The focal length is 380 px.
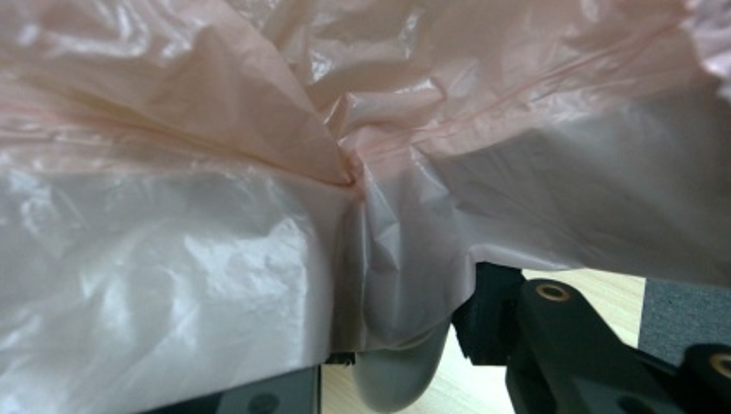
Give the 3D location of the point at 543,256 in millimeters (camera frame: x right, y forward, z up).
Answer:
(37, 77, -10)

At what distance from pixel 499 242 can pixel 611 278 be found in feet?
0.974

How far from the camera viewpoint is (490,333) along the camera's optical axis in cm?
7.9

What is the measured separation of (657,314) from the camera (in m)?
0.987

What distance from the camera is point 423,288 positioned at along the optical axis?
7.9 centimetres

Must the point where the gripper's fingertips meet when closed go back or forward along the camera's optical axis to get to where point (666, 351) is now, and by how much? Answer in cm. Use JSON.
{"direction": "forward", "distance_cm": 81.0}

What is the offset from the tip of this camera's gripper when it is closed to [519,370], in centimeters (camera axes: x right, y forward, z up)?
(2.2, -3.9, -2.6)

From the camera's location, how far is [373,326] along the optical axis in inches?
3.16

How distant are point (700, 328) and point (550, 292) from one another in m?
1.248

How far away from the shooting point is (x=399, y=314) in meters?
0.079

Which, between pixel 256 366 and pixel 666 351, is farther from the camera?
pixel 666 351

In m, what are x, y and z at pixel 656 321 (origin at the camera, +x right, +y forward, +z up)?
(0.764, 0.974, -0.302)

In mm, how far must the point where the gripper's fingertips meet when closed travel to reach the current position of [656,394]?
71

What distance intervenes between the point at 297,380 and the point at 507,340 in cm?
4.6

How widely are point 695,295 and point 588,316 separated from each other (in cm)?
131.1

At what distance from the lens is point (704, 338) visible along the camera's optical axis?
3.087 ft

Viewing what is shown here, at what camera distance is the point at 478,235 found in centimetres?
7.8

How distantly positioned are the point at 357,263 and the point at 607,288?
30.6 centimetres

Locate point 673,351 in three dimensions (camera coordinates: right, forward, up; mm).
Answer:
(764, 922, -358)

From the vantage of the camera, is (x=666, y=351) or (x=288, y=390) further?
(x=666, y=351)

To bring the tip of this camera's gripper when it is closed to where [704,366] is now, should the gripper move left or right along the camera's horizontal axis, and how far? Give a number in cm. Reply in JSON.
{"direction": "right", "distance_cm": 4.2}

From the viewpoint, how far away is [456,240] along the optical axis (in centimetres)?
7.8

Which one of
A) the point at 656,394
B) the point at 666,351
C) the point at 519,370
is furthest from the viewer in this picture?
the point at 666,351

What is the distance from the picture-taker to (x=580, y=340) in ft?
0.202

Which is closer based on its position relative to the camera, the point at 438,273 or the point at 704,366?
the point at 704,366

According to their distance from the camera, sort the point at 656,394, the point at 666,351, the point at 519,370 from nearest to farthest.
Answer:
the point at 656,394 < the point at 519,370 < the point at 666,351
